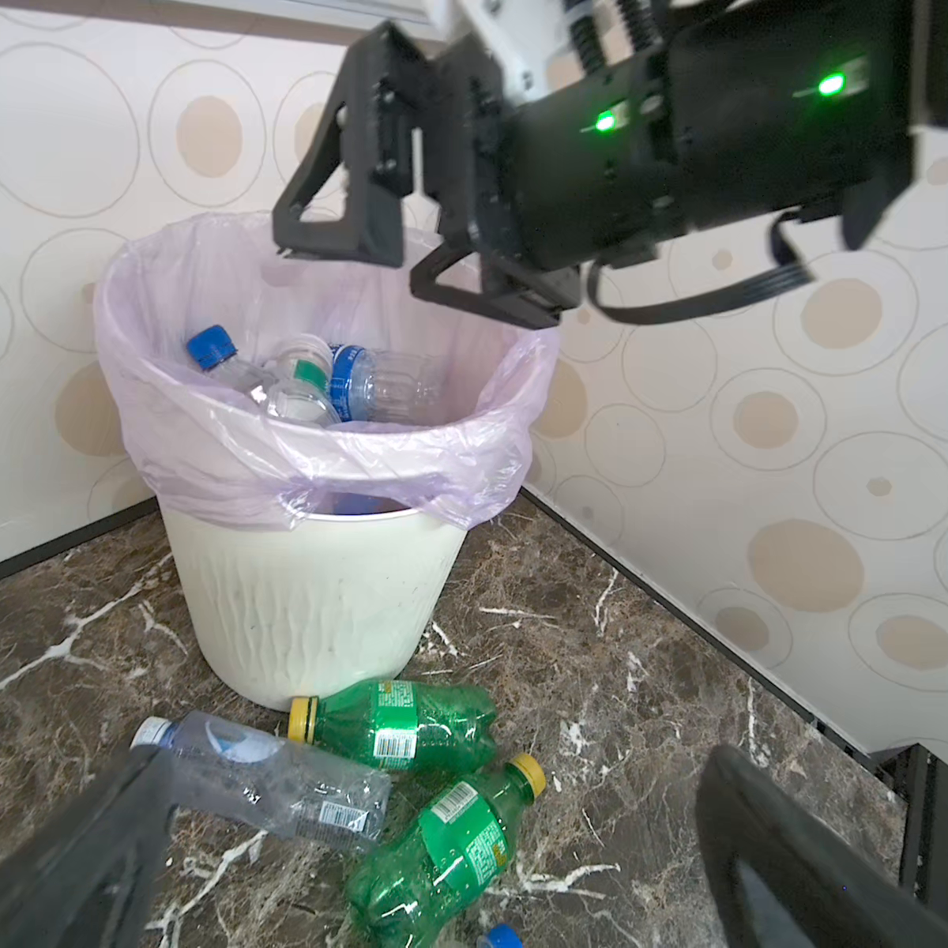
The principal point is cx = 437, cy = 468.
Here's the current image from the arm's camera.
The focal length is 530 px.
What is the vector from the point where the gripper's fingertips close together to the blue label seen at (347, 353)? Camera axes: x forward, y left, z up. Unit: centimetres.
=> (33.7, 6.9, 14.2)
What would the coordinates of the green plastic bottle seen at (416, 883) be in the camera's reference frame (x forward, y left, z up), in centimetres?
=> (33.6, 1.1, -24.3)
